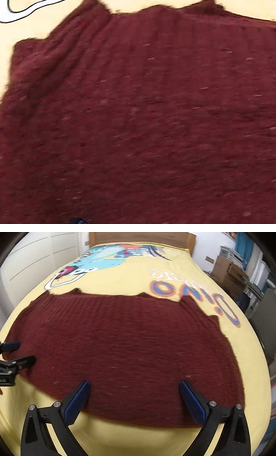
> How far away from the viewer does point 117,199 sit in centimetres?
Roughly 11.1 cm.
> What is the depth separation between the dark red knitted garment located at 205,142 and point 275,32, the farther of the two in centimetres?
It's 4.5 cm farther away.
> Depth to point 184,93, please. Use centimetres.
Somewhere near 13.7 cm.
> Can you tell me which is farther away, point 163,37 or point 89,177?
Point 163,37.
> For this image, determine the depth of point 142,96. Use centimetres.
Maybe 14.0 cm.
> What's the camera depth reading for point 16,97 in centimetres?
Approximately 14.7 cm.
